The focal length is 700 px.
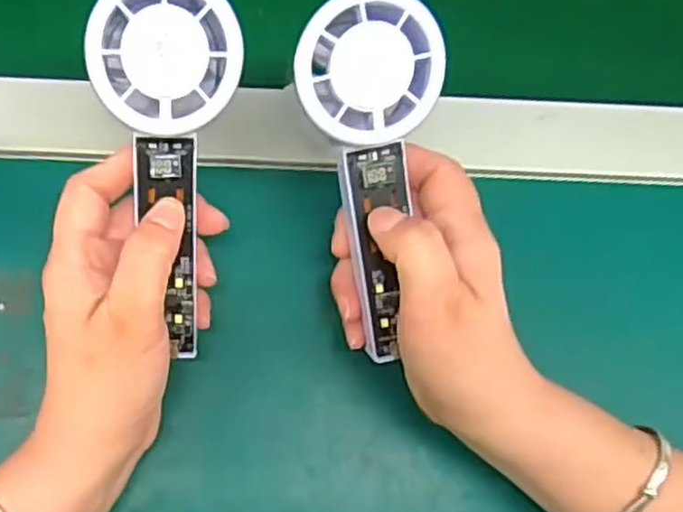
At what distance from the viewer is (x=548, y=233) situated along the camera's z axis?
1.766 ft

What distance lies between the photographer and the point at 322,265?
1.195ft

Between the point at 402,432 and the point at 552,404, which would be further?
the point at 402,432

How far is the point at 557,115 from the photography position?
522mm

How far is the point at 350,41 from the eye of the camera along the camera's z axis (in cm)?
29.0

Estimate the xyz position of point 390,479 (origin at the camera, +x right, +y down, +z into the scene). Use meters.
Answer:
(0.025, 0.113, 0.351)

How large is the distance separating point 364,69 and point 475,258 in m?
0.09

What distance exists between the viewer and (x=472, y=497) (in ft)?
1.18

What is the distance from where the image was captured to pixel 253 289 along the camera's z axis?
358mm

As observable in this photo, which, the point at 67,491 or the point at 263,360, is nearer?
the point at 67,491

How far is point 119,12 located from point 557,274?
37.5cm

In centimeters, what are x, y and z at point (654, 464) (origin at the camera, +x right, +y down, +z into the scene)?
(13.1, 9.1, 31.8)

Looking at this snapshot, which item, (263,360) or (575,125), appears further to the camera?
(575,125)

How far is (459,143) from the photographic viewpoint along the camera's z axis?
550 mm

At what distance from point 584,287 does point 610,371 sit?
61mm

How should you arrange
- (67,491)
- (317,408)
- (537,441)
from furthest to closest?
1. (317,408)
2. (537,441)
3. (67,491)

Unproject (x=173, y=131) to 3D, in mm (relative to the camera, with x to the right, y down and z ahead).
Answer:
(-67, -48, 277)

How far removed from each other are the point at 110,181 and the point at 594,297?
0.36 meters

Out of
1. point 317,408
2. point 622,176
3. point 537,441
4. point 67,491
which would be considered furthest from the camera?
point 622,176

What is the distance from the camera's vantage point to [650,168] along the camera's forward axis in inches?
19.78

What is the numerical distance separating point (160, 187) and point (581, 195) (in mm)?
333

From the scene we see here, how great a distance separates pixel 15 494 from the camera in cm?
26.1

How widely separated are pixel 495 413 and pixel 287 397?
4.12 inches
